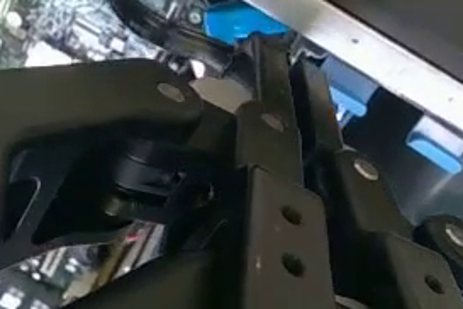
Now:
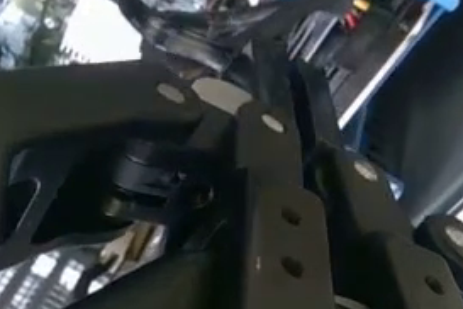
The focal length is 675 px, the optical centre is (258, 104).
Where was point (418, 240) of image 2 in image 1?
on the gripper
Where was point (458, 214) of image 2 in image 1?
hidden
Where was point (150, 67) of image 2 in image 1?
on the gripper
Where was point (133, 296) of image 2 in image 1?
on the gripper
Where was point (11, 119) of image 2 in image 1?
on the gripper
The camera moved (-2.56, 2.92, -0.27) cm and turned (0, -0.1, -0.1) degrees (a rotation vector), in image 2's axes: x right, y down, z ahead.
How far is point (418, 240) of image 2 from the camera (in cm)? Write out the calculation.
Same point in image 1: it moves with the camera, so can't triangulate
Estimated depth ≈ 11.5 cm
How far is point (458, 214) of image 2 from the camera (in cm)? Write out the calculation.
Same point in image 1: hidden, so can't triangulate
Estimated depth ≈ 22.0 cm
